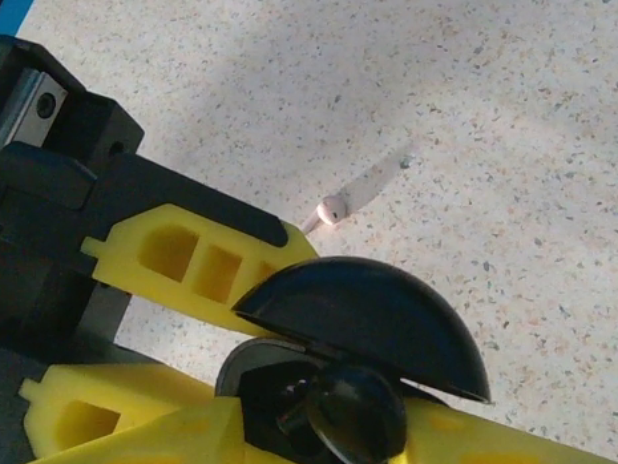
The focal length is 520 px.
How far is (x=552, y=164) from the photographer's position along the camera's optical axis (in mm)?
252

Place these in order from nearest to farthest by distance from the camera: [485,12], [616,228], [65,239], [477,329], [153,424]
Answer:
[153,424]
[65,239]
[616,228]
[477,329]
[485,12]

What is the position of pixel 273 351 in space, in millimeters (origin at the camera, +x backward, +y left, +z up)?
(-99, 7, -23)

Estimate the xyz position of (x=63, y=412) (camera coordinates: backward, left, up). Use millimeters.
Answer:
(-94, 45, -33)

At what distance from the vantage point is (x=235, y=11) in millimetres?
379

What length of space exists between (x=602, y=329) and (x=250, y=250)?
192 millimetres

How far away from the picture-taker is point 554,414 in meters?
0.232

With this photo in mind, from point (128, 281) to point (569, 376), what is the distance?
0.208 m

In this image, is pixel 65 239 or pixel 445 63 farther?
pixel 445 63

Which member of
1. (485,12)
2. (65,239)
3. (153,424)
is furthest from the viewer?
(485,12)

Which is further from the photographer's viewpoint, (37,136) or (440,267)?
(440,267)

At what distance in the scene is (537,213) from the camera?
0.252 metres

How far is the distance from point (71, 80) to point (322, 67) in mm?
229

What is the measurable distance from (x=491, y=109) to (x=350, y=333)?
0.223m

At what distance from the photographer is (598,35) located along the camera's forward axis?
0.830 feet

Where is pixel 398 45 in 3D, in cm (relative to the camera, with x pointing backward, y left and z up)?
(-30.7, -5.3, 11.0)

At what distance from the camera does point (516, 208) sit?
0.843 ft

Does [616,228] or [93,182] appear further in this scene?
[616,228]

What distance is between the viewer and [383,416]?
7.8 cm

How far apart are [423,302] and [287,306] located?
0.022 meters

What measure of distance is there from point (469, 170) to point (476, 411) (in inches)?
4.72

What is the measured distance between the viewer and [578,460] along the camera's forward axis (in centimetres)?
6.6

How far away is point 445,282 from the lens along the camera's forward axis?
0.876 feet
